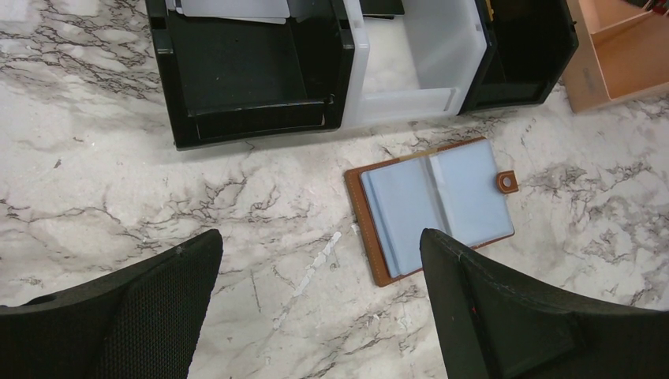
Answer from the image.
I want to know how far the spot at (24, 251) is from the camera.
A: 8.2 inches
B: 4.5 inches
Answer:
A
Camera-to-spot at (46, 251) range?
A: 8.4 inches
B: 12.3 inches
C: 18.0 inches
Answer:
A
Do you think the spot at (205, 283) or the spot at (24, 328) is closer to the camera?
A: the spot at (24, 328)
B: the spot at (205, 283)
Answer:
A
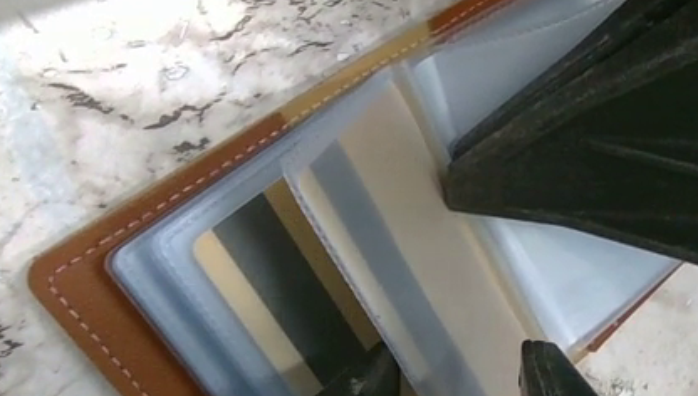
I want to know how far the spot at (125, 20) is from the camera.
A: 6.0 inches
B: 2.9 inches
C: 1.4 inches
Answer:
A
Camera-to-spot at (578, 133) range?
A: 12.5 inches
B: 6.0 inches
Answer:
B
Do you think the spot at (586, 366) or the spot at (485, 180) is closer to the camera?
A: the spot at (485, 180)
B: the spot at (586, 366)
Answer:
A
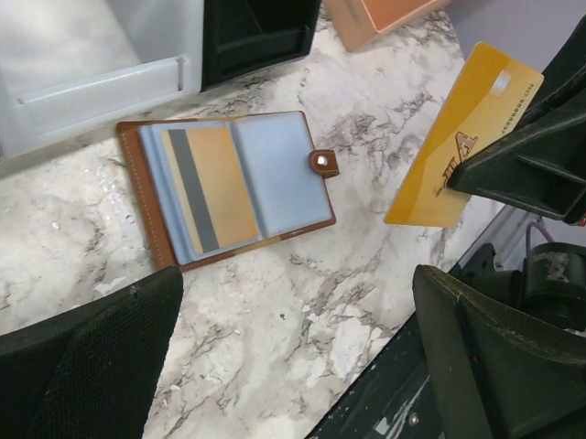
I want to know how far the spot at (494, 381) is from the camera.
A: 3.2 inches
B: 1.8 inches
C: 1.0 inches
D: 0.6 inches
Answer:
A
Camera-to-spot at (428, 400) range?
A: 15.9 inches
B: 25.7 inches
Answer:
A
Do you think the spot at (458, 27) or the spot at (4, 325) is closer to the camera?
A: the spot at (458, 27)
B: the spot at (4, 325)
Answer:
B
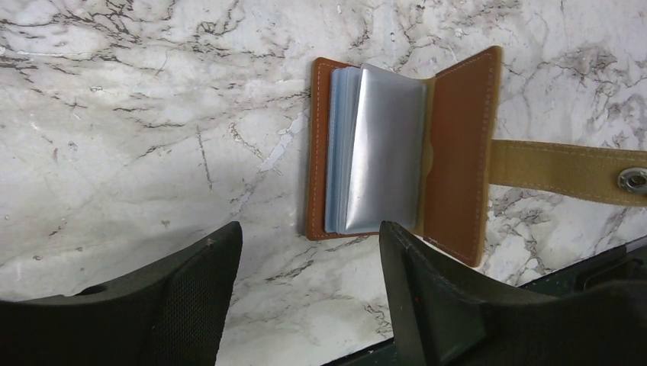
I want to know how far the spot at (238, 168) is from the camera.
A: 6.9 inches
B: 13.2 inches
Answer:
A
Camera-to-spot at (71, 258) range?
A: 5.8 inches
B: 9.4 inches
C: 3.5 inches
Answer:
A
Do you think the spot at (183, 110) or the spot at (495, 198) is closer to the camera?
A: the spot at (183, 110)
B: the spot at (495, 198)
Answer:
A
